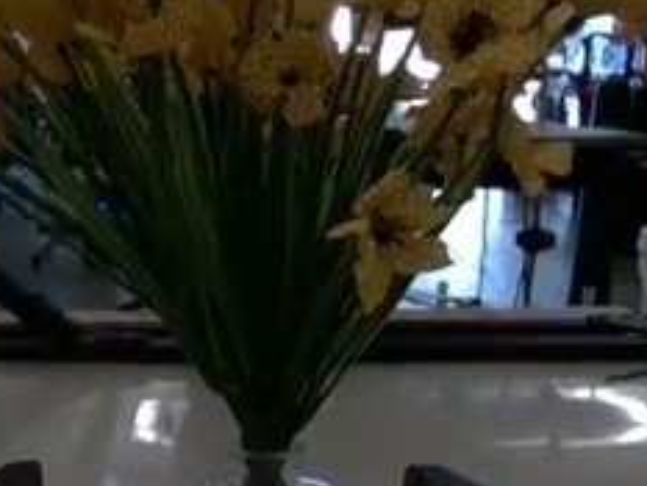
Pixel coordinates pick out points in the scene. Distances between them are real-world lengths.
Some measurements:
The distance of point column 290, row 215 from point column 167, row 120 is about 49mm.
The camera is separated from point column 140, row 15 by 259mm.
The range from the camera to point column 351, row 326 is 313mm.
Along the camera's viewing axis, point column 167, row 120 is 276mm out.
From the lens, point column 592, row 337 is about 815mm away.
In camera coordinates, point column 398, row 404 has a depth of 667mm.
